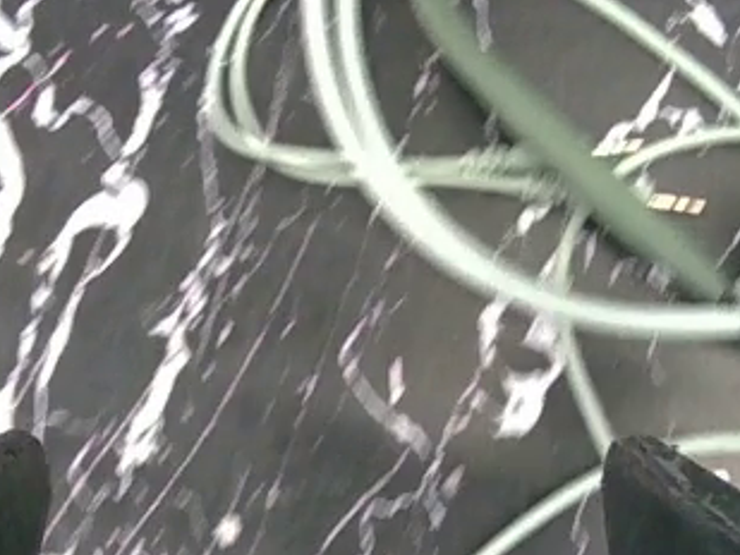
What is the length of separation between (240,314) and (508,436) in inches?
3.32

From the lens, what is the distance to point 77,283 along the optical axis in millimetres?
312

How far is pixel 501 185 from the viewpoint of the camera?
0.949 ft

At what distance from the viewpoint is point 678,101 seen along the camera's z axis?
0.940 feet

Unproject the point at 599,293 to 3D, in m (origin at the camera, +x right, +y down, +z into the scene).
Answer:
(0.063, 0.004, 0.285)

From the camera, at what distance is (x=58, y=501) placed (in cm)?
30.6

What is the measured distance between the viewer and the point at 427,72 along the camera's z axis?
0.300 metres

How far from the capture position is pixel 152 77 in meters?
0.314

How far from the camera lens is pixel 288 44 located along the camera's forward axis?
12.11 inches

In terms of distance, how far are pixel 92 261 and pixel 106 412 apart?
4.5cm

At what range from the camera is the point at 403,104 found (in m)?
0.300

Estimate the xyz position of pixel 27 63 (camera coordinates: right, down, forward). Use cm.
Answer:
(-10.5, -6.5, 32.2)

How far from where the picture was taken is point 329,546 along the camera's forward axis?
29.1 cm

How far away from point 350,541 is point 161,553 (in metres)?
0.056

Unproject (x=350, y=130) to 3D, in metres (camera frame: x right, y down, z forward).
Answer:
(-0.005, -0.038, 0.273)

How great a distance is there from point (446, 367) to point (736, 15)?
12.4cm

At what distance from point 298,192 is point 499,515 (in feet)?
0.354

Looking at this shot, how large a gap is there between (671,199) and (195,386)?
0.473 ft
